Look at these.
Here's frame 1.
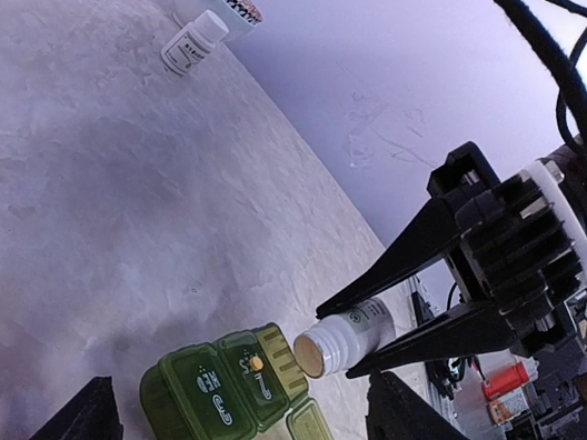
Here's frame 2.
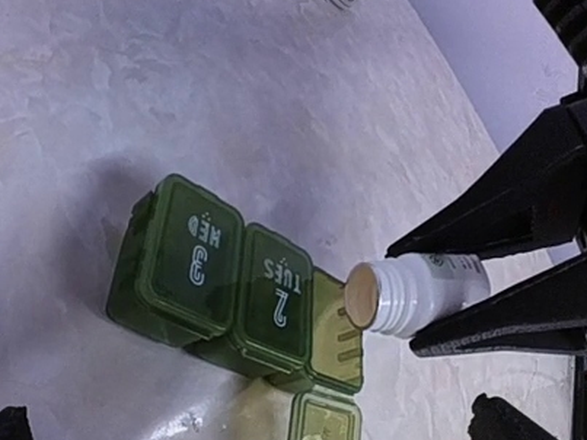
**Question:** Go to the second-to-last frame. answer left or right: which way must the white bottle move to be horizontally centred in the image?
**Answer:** Right

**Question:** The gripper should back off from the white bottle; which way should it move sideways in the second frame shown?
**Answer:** Left

